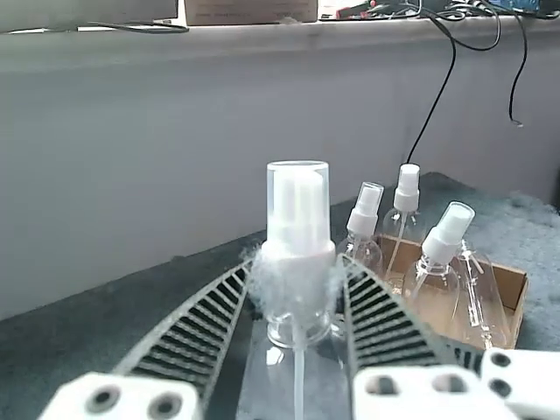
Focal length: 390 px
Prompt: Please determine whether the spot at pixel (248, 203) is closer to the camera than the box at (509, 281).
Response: no

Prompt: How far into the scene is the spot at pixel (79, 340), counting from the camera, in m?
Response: Close to 0.387 metres.

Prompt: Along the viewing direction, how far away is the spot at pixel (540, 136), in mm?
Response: Roughly 1010 millimetres.

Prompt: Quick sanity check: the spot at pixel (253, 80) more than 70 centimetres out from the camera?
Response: no

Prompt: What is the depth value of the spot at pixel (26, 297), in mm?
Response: Looks like 426 millimetres.

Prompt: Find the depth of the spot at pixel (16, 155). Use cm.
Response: I'd estimate 38.0 centimetres.

